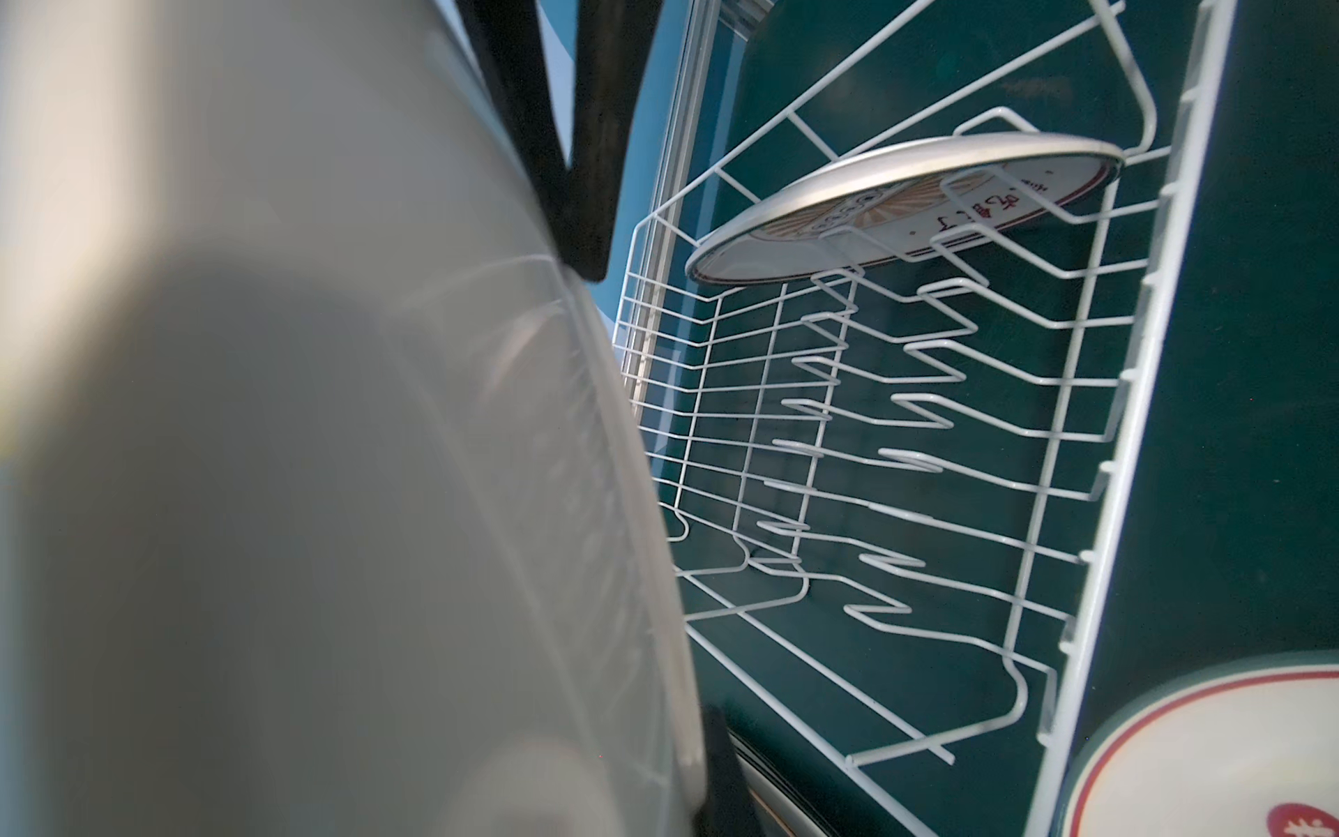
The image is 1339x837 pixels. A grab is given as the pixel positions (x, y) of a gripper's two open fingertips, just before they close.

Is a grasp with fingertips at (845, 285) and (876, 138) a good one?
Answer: Yes

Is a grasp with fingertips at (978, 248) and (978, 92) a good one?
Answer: No

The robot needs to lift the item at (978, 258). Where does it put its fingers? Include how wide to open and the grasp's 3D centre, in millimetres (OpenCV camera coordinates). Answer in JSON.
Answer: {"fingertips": [[824, 287], [856, 123]], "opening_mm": 67, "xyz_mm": [78, -104, 201]}

